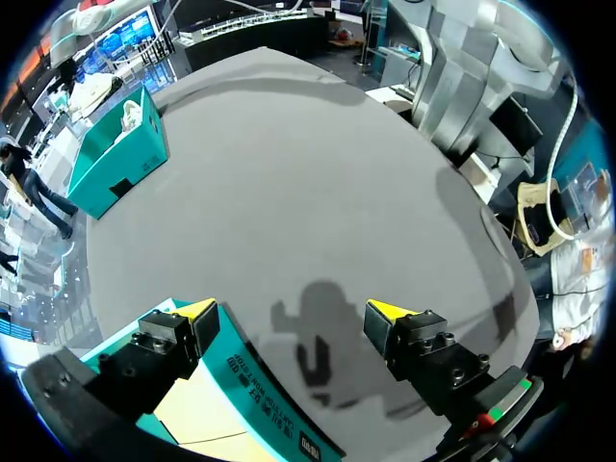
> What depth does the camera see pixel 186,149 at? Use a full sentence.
The camera's distance to pixel 186,149 comes out to 43.5cm.
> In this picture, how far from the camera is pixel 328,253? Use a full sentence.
Pixel 328,253 is at a depth of 33.0cm.
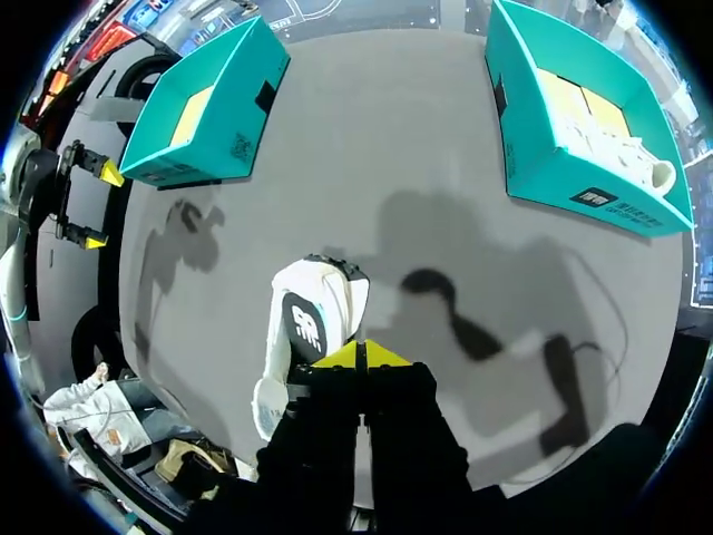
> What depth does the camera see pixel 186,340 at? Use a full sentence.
The camera's distance to pixel 186,340 comes out to 37.6cm.
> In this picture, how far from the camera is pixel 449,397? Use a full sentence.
Pixel 449,397 is at a depth of 26.5cm.
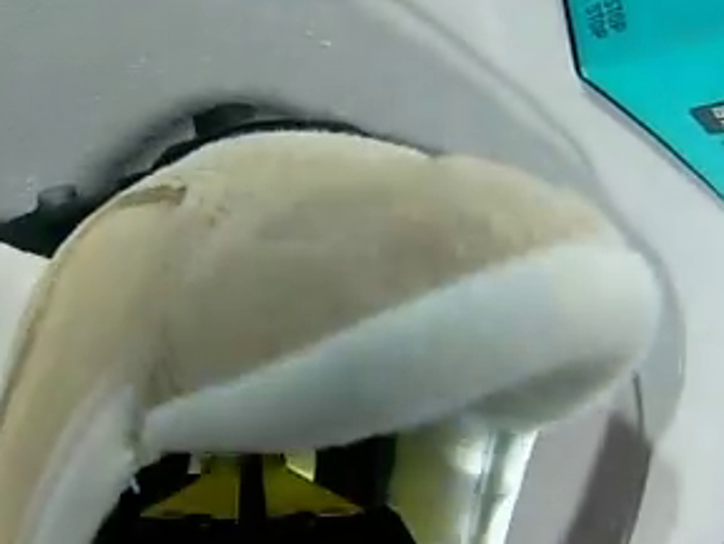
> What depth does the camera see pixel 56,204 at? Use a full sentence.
The camera's distance to pixel 56,204 comes out to 11.7cm.
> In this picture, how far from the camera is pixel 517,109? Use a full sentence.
Pixel 517,109 is at a depth of 23.3cm.
